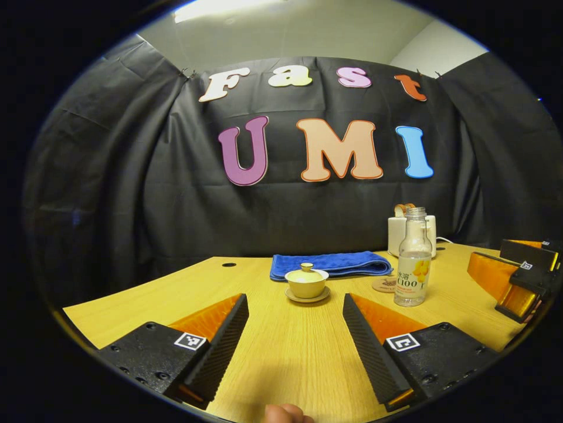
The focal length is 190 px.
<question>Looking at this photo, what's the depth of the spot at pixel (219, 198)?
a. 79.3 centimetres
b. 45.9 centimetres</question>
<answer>a.</answer>
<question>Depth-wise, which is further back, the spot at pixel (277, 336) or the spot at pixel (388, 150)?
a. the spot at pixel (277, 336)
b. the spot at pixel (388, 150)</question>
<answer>b.</answer>
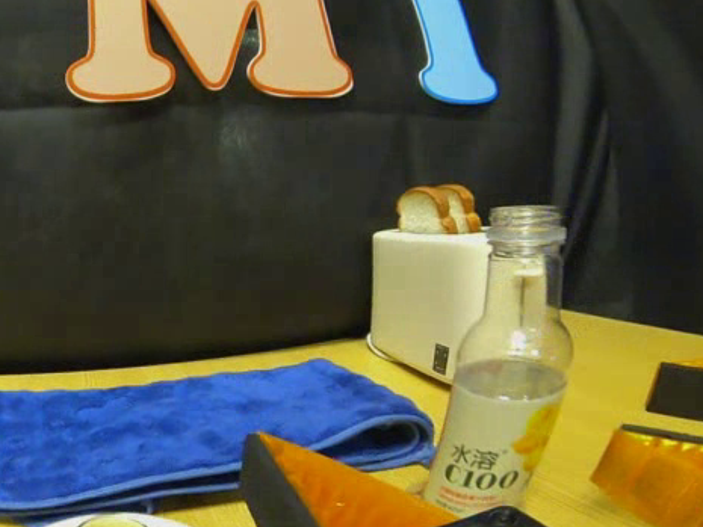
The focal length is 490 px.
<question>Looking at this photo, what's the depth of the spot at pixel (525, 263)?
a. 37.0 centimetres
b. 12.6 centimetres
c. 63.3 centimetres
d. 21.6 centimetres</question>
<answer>d.</answer>
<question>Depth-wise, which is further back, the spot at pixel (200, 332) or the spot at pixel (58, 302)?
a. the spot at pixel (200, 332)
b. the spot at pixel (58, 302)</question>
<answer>a.</answer>
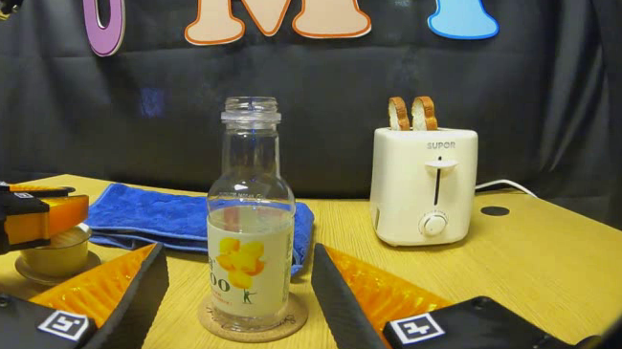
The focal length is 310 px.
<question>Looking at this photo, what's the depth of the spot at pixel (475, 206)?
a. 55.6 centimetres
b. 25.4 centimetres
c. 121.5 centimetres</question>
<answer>a.</answer>
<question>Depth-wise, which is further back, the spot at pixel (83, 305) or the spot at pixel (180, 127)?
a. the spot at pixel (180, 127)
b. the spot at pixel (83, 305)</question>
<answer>a.</answer>
